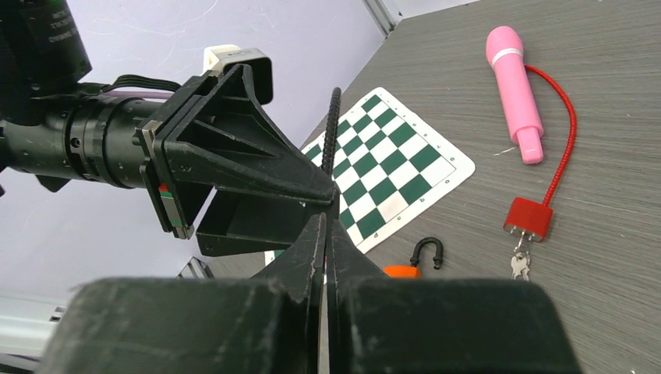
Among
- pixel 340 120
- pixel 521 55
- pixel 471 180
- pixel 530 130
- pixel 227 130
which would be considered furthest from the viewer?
pixel 340 120

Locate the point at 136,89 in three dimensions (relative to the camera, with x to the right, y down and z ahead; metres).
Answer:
(-0.120, -0.061, 0.204)

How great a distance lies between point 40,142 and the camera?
0.195 metres

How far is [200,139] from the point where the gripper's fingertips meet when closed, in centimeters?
8.2

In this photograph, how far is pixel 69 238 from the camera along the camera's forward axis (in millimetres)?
598

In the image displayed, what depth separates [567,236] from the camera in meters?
0.297

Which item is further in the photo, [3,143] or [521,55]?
[521,55]

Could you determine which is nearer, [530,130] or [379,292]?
[379,292]

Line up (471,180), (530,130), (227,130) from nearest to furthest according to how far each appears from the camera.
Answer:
1. (227,130)
2. (530,130)
3. (471,180)

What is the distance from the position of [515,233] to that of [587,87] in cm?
20.1

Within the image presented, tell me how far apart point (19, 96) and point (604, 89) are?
1.637ft

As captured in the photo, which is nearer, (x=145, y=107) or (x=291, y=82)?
(x=145, y=107)

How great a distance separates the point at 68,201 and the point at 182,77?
29.7 cm

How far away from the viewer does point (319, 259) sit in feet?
0.315

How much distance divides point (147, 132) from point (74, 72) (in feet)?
0.261

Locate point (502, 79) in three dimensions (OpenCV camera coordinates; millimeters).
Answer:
(213, -137, 419)

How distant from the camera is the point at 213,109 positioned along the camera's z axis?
0.623ft

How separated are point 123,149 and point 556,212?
1.167 ft

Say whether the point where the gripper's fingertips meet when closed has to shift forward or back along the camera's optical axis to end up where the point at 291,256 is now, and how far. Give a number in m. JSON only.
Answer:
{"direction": "back", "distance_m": 0.052}

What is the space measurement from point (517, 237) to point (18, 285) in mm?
770

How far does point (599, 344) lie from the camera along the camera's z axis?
241mm

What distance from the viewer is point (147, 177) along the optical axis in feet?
0.554

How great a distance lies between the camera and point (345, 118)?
672 mm

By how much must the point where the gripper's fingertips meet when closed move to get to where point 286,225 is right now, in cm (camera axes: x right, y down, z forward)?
(-2.4, 0.5, 4.6)

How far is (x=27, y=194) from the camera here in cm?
55.1

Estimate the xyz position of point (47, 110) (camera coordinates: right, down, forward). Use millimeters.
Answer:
(-165, -45, 193)

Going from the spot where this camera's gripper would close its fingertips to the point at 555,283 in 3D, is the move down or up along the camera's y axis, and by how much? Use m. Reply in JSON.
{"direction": "down", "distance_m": 0.063}
